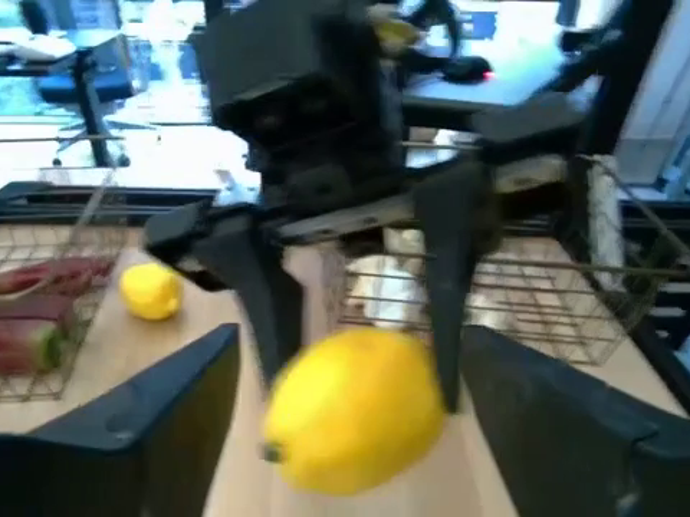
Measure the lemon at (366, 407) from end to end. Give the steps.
Physical span ≈ 6.0 cm
Edges: (263, 433), (439, 389)
Apparent span = √((439 - 263)² + (433 - 389)²) = 181 px
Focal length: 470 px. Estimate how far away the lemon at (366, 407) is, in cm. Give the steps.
Distance = focal length × physical span / apparent span = 470 × 6.0 / 181 = 15.6 cm
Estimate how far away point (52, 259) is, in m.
0.517
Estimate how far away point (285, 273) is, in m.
0.214
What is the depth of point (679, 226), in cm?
57.3
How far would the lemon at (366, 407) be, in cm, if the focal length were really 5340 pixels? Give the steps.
Distance = focal length × physical span / apparent span = 5340 × 6.0 / 181 = 177.0 cm
